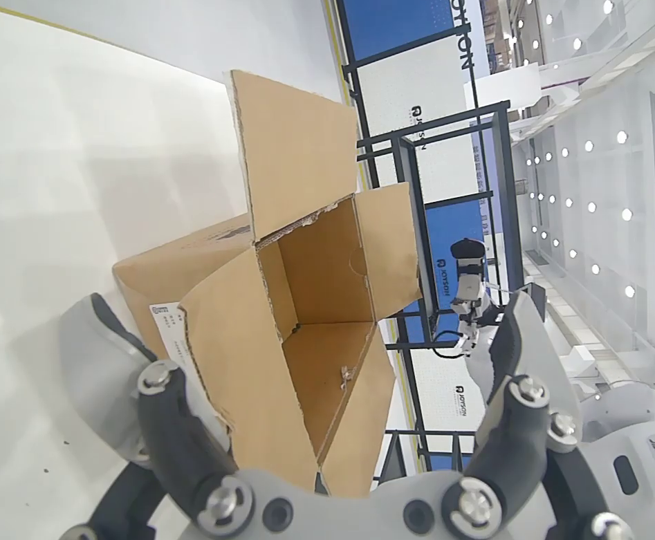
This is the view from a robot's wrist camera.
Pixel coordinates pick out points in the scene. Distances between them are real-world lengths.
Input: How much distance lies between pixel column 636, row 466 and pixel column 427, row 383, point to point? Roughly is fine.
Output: ~325 cm
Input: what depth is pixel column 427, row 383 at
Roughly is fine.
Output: ~343 cm
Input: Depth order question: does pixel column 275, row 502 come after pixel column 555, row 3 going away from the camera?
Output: No
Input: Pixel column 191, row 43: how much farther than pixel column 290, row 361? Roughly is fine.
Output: ~85 cm
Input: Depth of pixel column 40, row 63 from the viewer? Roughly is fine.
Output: ~28 cm
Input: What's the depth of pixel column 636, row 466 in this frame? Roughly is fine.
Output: ~40 cm
